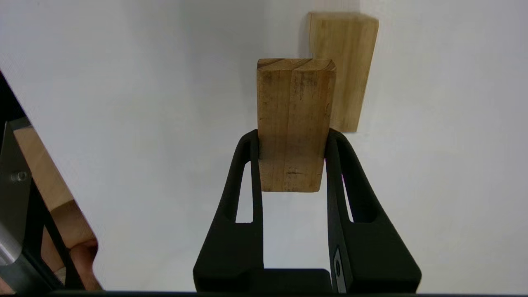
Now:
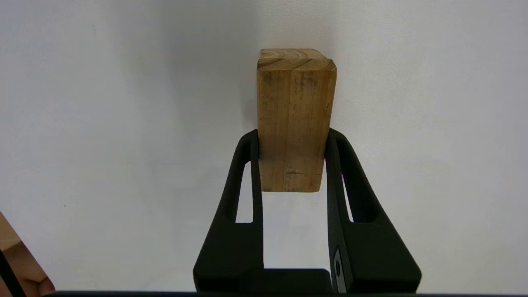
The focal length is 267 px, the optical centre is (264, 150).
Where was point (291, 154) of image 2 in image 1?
moved
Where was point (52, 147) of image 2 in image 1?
[101, 109]
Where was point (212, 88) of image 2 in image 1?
[248, 56]
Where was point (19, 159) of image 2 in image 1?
[72, 119]
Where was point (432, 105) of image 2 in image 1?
[460, 78]
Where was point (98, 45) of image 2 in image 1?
[146, 12]
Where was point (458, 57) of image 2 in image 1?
[491, 28]
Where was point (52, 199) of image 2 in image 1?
[98, 158]
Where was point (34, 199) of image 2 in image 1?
[83, 157]
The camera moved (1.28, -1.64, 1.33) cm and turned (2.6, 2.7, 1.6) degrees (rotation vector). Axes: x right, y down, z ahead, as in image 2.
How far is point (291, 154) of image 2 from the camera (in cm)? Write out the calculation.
Same point in image 1: it moved, so can't triangulate
Depth ≈ 13.8 cm
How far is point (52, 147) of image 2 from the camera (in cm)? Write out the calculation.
Same point in image 1: (101, 109)
Lens distortion: small
Without the rotation = (101, 109) rotated by (-2.6, -2.7, -1.6) degrees = (83, 125)
Parallax in x = 83 − 52 = 31 px
Pixels from centre = 83 − 264 = -181 px
Depth = (focal length × move right − pixels from centre × move ahead) ÷ parallax = (267 × 1.28 − (-181) × 1.33) ÷ 31 = (341.76 − (-240.73)) ÷ 31 = 582.49 ÷ 31 = 18.8 cm
